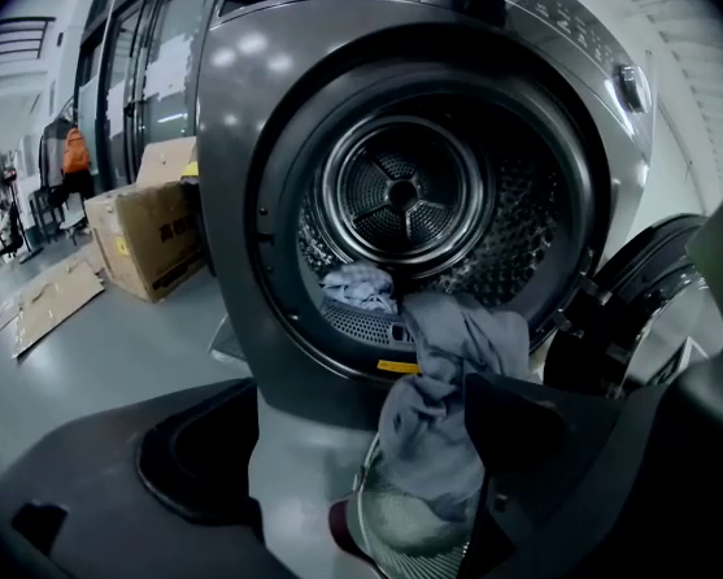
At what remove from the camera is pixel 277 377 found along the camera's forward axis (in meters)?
0.341

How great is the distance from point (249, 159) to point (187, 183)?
77.3cm

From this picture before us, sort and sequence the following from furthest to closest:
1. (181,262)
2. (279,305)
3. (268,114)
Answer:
(181,262), (279,305), (268,114)

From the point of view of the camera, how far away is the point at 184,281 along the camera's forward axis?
2.580 ft

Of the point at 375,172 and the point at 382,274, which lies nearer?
the point at 382,274

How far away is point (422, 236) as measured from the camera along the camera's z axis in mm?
649

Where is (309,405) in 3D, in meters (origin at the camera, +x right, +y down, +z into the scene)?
(-0.114, 0.257, 0.391)

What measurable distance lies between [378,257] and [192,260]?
0.949 m

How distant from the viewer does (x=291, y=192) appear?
17.4 centimetres

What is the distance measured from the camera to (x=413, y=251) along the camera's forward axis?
67.4cm

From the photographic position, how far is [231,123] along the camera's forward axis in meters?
0.128

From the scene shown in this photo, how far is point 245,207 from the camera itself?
0.175 meters

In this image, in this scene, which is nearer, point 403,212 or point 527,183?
point 527,183

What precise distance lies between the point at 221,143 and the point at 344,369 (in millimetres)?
340

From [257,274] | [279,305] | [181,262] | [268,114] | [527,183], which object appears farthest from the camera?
[181,262]

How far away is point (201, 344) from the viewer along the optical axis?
21.66 inches

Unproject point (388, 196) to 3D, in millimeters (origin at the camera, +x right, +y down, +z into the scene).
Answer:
(88, -296, 587)

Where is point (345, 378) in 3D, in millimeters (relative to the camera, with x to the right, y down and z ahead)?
(-26, 148, 310)

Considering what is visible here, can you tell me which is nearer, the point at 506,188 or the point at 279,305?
the point at 279,305

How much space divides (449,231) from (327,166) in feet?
1.467

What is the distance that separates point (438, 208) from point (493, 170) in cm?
20.9

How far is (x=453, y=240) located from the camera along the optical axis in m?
0.623

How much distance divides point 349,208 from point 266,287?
475 mm
